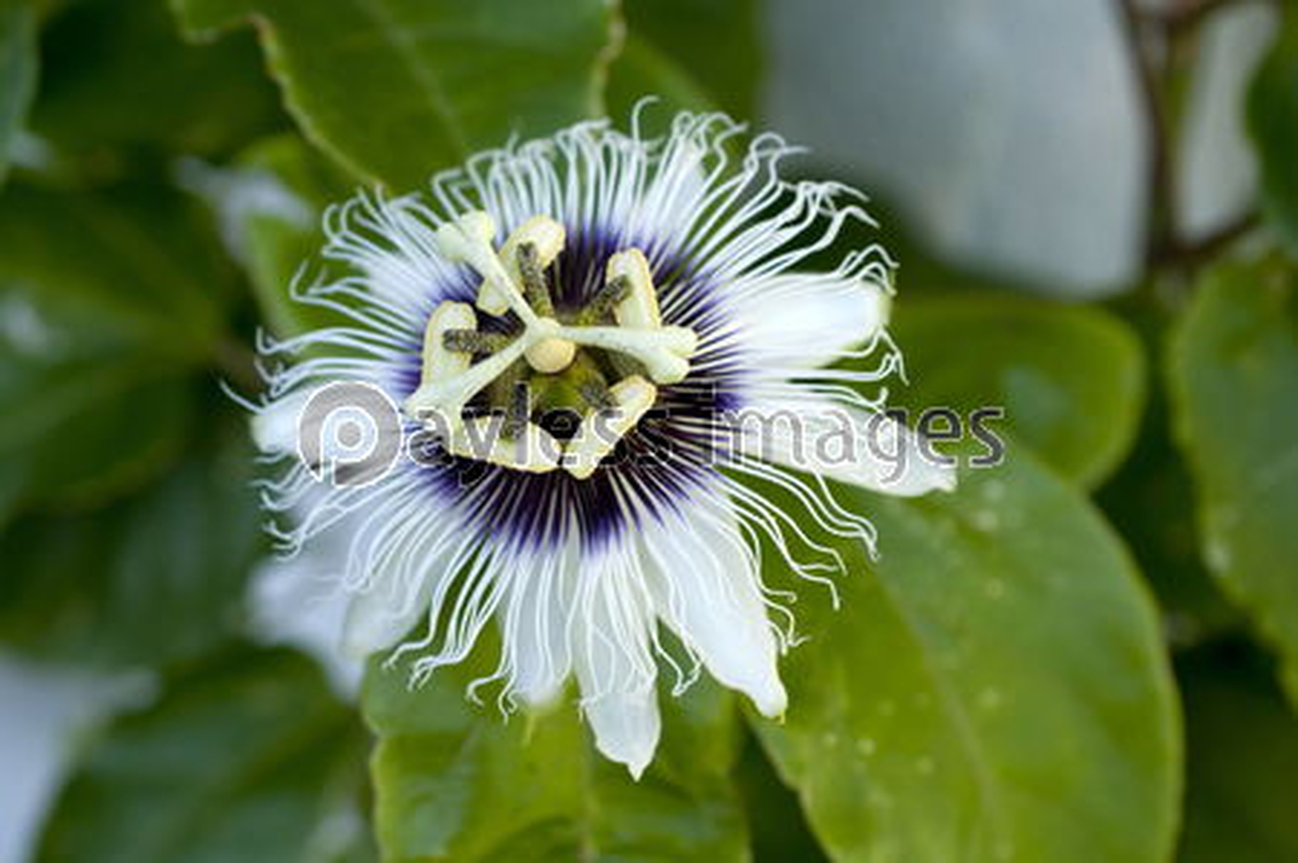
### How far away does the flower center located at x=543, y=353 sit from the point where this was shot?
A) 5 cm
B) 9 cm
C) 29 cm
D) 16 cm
D

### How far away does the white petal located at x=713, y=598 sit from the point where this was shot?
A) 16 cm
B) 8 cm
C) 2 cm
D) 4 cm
A

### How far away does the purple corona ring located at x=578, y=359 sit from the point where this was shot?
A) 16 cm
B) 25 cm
A

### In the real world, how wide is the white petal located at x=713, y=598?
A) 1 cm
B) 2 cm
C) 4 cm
A

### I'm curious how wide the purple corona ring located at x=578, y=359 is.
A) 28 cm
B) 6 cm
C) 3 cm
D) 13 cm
B

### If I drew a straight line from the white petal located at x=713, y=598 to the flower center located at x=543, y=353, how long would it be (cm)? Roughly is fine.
3 cm

